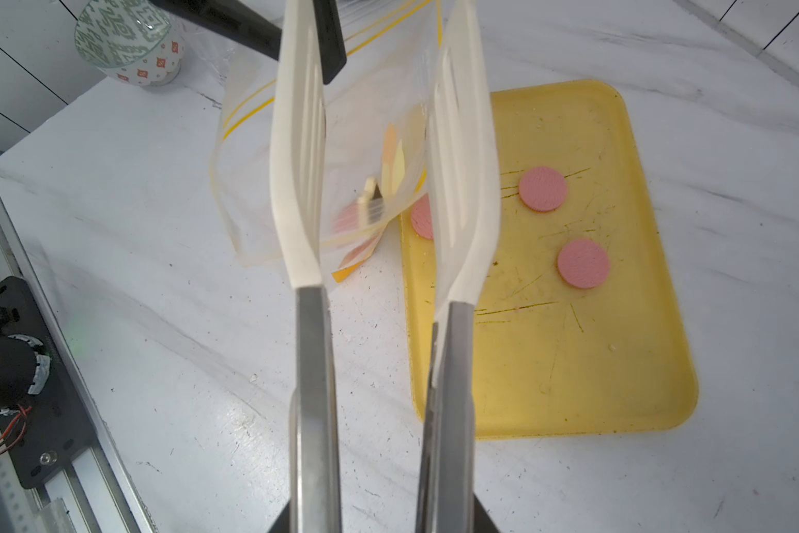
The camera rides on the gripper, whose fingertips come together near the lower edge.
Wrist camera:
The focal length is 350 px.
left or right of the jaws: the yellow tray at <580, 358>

right

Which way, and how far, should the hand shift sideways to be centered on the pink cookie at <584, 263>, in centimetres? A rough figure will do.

right: 17

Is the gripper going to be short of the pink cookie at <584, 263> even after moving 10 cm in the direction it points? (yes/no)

yes

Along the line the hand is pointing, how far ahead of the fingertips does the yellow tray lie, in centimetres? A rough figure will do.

18

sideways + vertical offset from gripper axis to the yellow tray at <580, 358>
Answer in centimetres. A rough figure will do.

right: 16, down: 7

